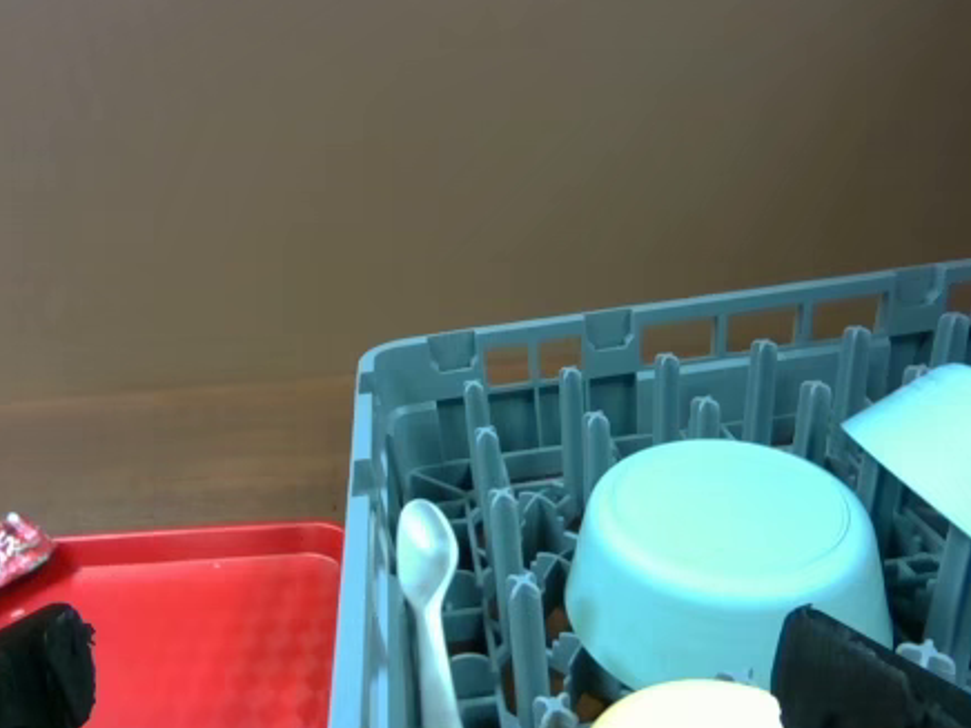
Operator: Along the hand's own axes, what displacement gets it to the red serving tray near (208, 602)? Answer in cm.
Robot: left by 12.4, down by 20.5, forward by 23.4
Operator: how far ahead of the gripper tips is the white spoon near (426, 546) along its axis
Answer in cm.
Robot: 19.2
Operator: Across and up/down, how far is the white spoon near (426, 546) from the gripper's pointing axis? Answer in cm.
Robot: left by 0.4, down by 13.3
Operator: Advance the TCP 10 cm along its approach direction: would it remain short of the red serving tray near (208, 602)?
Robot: Yes
